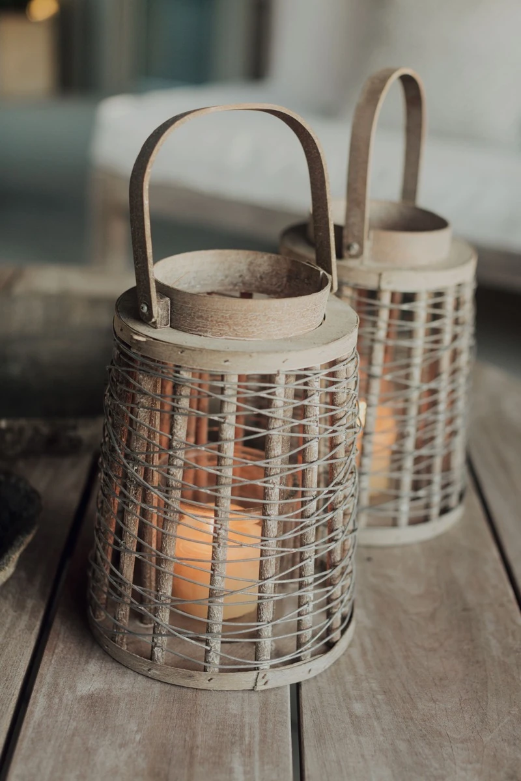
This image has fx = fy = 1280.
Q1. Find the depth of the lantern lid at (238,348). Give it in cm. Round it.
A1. Depth: 82 centimeters.

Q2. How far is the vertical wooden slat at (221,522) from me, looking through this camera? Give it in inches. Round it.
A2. 33 inches.

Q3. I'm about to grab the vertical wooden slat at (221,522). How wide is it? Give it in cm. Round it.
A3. Maybe 1 centimeter.

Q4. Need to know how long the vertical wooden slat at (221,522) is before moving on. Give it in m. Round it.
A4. Roughly 0.20 meters at its longest.

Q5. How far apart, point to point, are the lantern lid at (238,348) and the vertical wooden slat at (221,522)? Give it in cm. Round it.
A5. Best guess: 12 centimeters.

